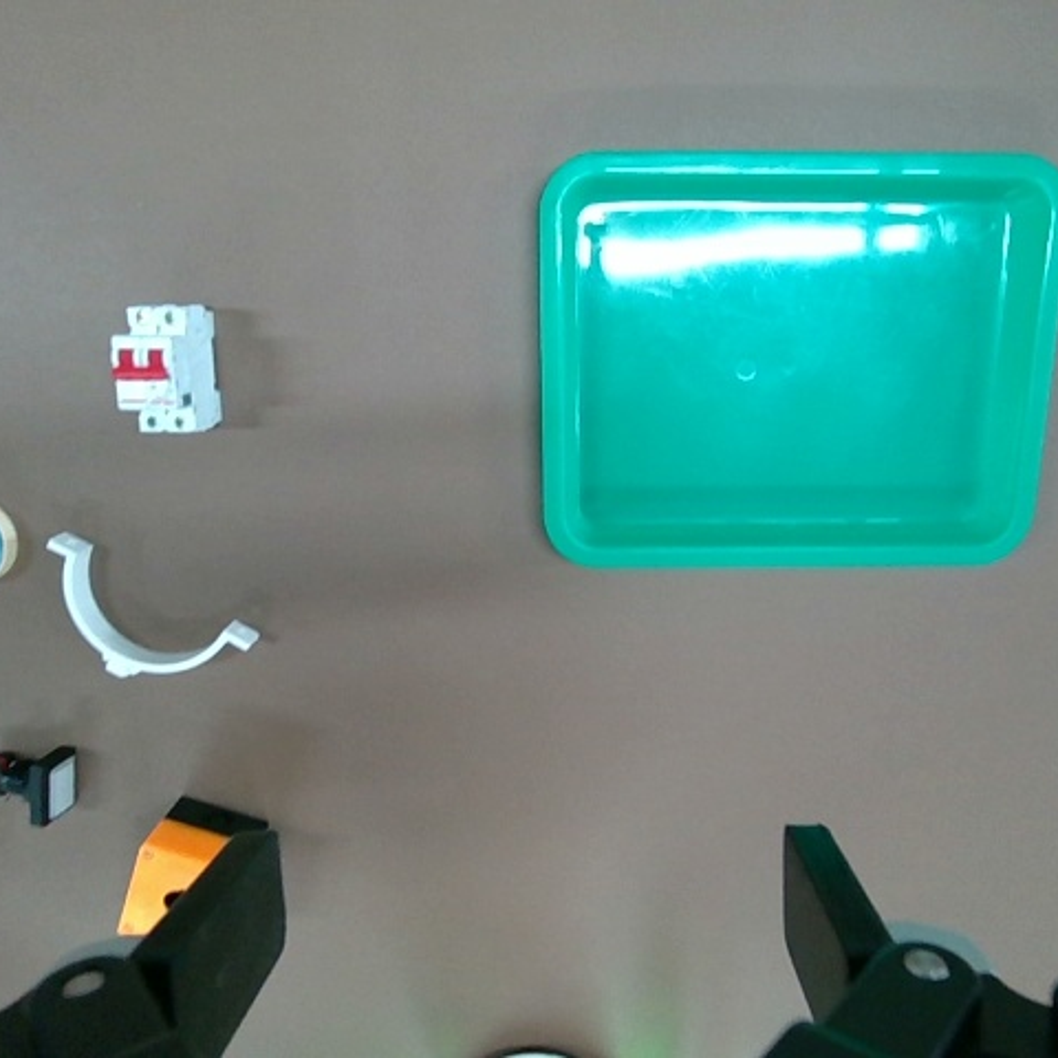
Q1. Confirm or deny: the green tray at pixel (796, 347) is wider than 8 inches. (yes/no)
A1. yes

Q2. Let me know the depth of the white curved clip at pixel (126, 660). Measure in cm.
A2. 60.3 centimeters

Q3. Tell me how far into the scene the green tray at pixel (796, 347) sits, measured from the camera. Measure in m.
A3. 0.571 meters

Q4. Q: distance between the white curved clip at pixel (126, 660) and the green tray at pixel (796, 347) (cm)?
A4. 51.6 centimeters

